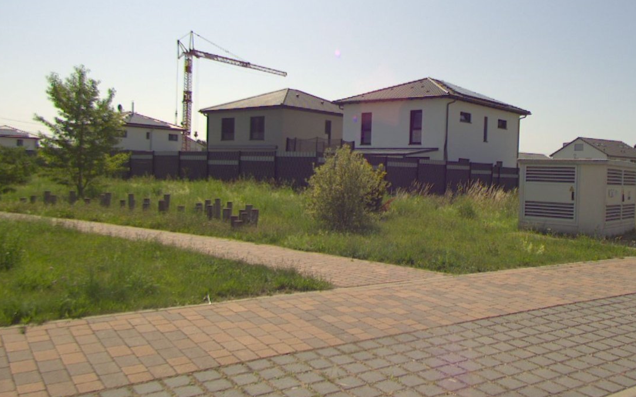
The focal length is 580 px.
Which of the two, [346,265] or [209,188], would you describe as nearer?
[346,265]

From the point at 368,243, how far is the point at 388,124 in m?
30.4

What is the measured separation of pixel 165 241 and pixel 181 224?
2531 millimetres

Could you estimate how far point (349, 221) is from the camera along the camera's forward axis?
516 inches

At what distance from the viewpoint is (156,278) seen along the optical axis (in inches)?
282

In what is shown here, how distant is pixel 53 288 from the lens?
652cm

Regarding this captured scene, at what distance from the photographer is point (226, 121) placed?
50.8 meters

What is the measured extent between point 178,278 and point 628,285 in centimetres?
574

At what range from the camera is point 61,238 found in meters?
9.72

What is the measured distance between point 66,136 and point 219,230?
14.9 metres

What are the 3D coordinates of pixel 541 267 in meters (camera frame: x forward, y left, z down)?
(8.55, -3.38, 1.00)

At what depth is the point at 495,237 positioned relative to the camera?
11407mm

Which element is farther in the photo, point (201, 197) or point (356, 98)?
point (356, 98)

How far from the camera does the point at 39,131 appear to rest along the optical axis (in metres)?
23.4

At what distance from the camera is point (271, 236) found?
11.2m

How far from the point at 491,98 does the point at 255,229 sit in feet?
107

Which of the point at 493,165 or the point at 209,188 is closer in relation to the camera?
the point at 209,188

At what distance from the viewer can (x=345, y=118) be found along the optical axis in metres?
42.2

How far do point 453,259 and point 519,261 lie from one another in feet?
3.93

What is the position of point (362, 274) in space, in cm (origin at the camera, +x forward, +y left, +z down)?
(773, -60, 97)

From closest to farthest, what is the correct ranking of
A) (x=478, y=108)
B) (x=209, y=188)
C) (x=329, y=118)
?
(x=209, y=188) → (x=478, y=108) → (x=329, y=118)

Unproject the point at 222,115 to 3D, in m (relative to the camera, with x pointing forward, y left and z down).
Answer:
(51.06, 8.06, -6.95)

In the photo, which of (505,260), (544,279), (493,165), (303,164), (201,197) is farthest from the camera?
(493,165)
